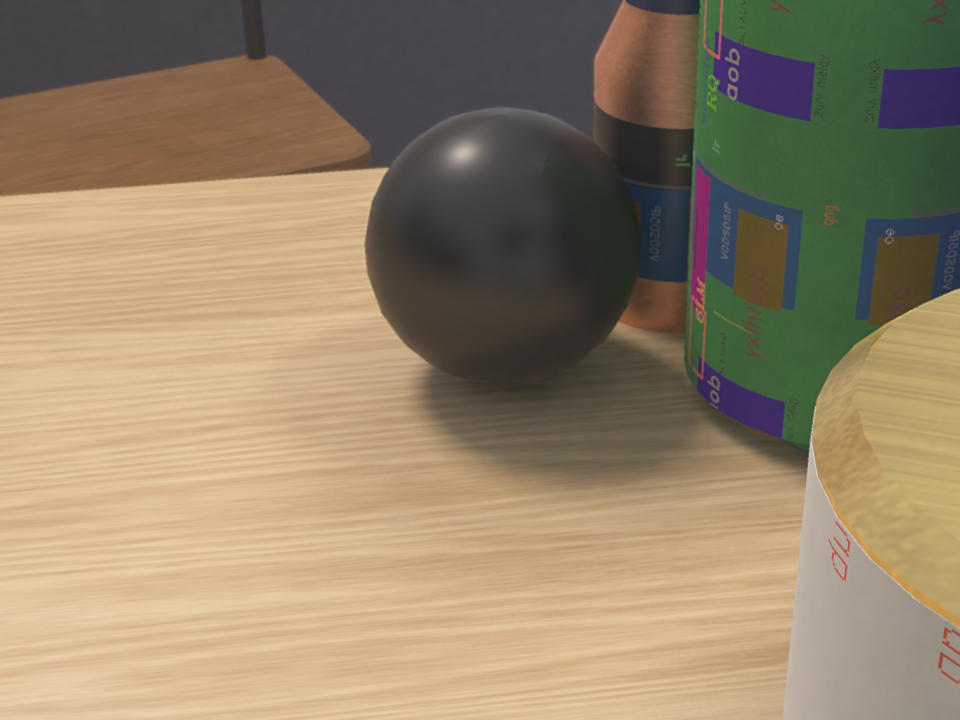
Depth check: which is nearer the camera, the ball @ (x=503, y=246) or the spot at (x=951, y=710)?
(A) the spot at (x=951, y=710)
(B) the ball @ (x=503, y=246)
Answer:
(A)
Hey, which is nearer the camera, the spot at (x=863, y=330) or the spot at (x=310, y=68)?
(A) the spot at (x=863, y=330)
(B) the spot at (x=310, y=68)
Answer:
(A)
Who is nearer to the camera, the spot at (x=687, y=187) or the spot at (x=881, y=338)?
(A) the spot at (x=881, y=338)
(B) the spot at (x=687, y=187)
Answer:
(A)
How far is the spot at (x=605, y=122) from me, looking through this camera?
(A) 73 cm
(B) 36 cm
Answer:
(B)
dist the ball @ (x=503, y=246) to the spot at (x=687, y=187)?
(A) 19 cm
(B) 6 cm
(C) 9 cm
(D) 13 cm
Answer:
(B)
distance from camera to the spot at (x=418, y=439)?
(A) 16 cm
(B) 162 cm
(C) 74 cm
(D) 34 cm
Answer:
(D)
